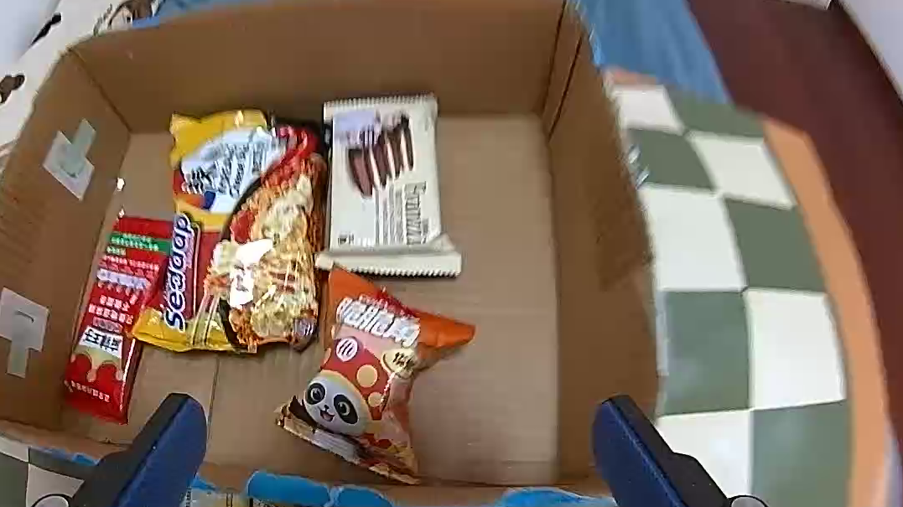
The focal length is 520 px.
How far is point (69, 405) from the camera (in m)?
0.281
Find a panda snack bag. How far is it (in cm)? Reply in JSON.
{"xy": [351, 408], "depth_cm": 23.1}
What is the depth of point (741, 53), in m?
1.293
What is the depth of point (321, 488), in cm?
15.7
